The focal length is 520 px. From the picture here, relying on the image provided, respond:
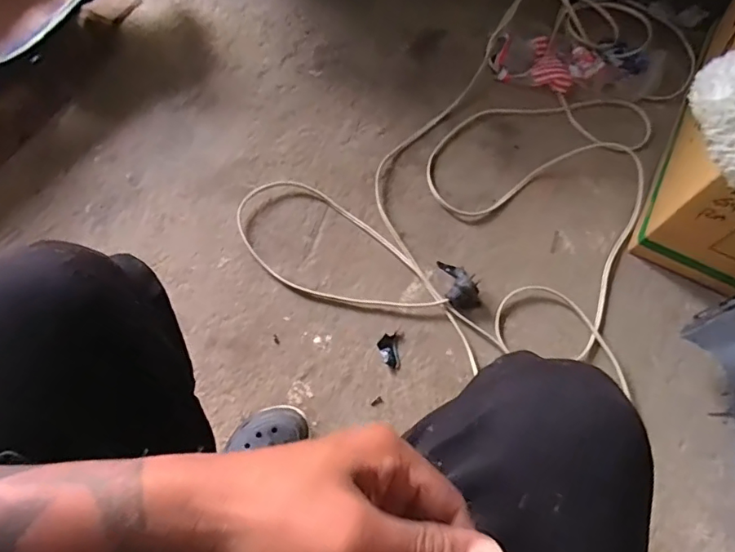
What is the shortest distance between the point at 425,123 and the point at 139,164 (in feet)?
1.527

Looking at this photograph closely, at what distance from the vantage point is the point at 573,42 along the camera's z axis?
0.875 m

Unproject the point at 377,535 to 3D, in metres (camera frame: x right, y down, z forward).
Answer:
(0.004, 0.094, 0.187)

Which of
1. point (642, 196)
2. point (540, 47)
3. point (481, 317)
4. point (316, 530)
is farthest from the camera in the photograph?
point (540, 47)

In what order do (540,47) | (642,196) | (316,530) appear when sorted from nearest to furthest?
(316,530) < (642,196) < (540,47)

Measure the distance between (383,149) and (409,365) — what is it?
0.352 meters

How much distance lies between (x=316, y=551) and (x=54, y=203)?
0.762 metres

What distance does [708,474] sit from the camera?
0.673 meters

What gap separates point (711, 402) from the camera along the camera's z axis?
2.335 feet

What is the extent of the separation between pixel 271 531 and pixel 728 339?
0.600 m

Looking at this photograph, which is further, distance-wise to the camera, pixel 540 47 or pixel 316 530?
pixel 540 47

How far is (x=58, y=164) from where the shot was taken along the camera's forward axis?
841 millimetres

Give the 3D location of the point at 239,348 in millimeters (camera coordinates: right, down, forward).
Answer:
(-178, 100, 716)

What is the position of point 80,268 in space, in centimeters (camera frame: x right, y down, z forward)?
(-17.4, -0.5, 31.1)

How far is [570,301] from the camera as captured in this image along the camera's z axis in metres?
0.748

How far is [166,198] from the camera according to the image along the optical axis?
0.789 m

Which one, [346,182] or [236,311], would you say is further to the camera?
[346,182]

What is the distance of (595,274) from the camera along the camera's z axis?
2.515ft

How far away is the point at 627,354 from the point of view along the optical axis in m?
0.726

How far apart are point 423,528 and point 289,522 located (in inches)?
2.05

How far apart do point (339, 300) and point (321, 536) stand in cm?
55.7

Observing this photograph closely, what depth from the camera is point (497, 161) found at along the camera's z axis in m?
0.828

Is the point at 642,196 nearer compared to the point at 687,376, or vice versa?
the point at 687,376
